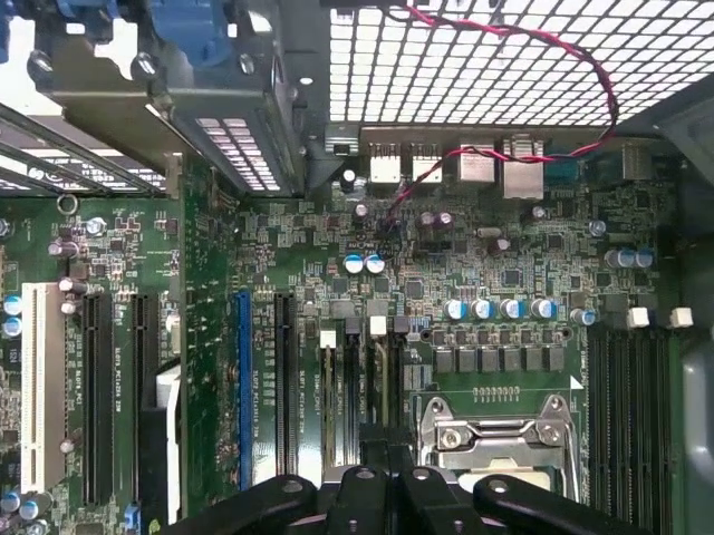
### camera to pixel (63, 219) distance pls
roughly 194 mm

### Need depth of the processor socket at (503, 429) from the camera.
roughly 198 mm

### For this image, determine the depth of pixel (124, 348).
roughly 194 mm

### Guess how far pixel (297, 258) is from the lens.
roughly 199 mm

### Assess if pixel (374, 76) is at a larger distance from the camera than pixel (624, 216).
no

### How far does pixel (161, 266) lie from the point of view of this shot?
roughly 196 mm

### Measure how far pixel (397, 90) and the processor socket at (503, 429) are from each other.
roughly 151 mm

